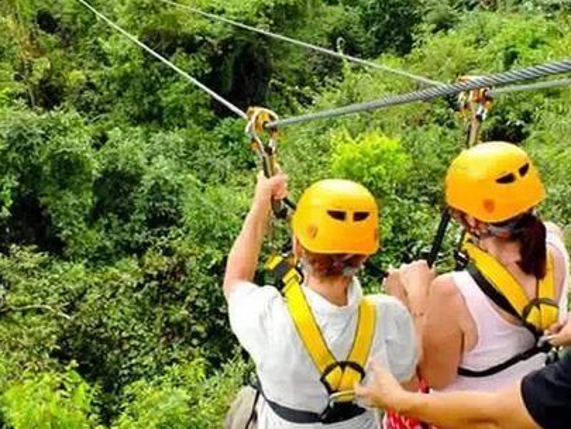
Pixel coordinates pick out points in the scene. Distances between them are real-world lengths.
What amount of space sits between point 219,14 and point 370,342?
925cm

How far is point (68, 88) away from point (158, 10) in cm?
163

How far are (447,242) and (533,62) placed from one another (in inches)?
146

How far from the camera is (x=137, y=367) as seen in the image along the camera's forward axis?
5799 millimetres

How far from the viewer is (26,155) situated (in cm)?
795

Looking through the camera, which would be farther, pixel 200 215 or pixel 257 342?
pixel 200 215

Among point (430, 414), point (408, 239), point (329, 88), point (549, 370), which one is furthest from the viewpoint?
point (329, 88)

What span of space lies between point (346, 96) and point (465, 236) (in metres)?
6.58

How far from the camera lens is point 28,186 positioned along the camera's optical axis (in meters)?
8.06

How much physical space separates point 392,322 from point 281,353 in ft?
1.10

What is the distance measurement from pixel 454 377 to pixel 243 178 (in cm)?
648

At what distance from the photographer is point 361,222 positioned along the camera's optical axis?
230 cm

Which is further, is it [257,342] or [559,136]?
[559,136]

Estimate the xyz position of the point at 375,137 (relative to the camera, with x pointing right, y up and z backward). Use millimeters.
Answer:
(749, 636, -6722)

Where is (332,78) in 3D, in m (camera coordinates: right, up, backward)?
(0.66, 1.94, -11.58)

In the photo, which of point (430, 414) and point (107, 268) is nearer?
point (430, 414)

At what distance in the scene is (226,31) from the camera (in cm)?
1082

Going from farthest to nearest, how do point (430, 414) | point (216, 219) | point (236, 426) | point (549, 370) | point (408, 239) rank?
point (216, 219), point (408, 239), point (236, 426), point (430, 414), point (549, 370)

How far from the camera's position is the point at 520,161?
231 cm

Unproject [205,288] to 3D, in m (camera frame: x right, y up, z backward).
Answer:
(-0.64, -0.59, -6.38)

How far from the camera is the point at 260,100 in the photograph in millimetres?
11599

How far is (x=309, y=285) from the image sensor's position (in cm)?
230

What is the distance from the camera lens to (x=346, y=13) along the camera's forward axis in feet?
40.6
